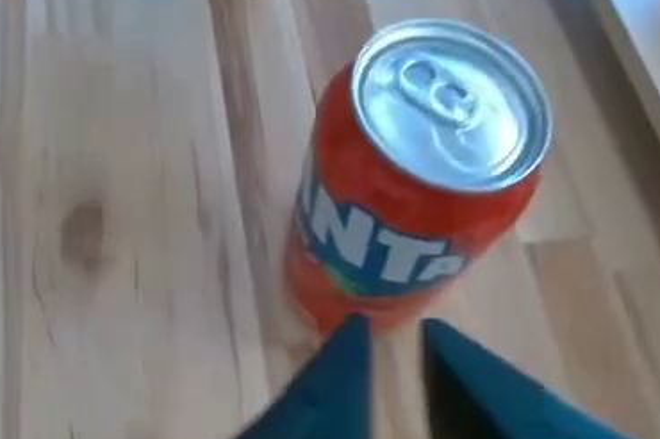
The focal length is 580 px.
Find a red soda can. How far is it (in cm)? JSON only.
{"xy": [429, 143], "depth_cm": 14.3}
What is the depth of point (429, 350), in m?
0.095
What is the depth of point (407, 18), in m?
0.331
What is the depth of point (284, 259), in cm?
24.3
